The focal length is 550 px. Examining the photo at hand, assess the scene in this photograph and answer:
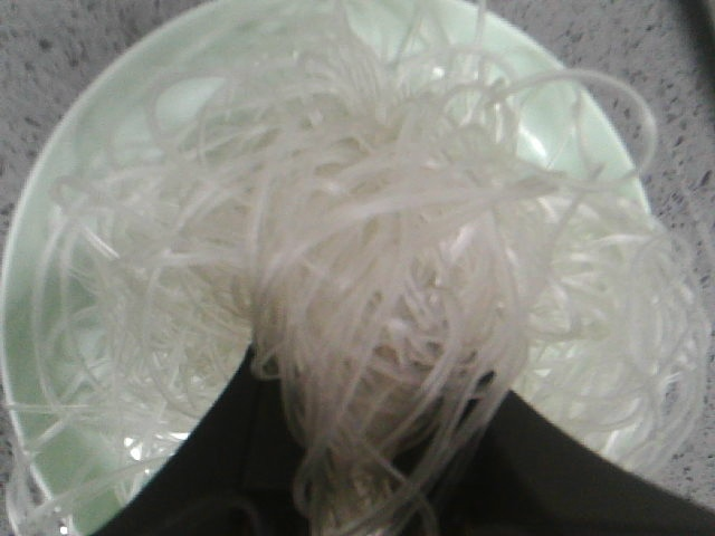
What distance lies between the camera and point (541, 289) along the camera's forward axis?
0.487 feet

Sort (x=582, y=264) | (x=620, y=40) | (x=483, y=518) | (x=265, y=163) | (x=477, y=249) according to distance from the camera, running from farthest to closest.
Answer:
(x=620, y=40), (x=582, y=264), (x=265, y=163), (x=477, y=249), (x=483, y=518)

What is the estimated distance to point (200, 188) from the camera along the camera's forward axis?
141 mm

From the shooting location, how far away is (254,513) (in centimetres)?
6.8

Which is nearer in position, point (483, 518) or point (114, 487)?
point (483, 518)

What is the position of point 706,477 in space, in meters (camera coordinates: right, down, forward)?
(0.123, 0.083, 0.194)

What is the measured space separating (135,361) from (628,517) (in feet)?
0.39

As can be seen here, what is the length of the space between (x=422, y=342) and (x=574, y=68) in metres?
0.13

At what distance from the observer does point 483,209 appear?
0.366ft

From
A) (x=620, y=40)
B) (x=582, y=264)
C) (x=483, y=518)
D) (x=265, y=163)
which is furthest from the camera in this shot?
(x=620, y=40)

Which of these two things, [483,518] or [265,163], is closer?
[483,518]

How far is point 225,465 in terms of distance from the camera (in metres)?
0.07

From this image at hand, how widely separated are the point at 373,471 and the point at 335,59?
0.351ft

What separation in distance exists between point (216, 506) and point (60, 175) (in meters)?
0.10

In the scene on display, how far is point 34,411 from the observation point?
137mm

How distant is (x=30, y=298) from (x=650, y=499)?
139 mm

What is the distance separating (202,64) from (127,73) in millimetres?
19

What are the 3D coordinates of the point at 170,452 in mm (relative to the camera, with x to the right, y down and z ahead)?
(-48, 54, 141)

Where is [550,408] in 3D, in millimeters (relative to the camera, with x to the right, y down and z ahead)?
(58, 50, 168)

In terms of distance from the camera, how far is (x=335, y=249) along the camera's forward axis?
0.10 meters

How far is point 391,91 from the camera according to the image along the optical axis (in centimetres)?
15.0

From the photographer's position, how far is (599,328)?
0.554 feet
